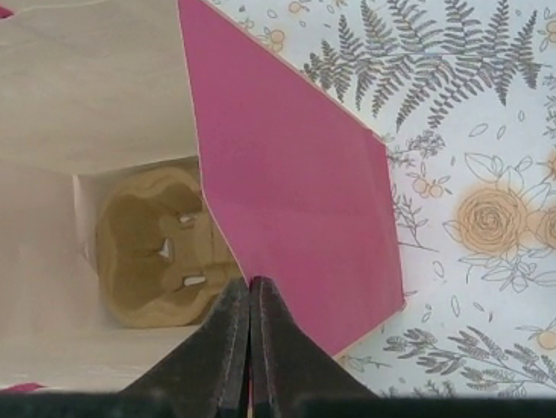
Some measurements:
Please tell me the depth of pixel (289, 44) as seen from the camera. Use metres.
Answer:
approximately 0.430 metres
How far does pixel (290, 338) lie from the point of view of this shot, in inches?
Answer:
approximately 4.0 inches
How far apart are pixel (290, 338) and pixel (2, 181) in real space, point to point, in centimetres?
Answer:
approximately 30.6 centimetres
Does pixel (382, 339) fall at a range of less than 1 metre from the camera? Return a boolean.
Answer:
true
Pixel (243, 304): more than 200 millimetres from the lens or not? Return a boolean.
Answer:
false
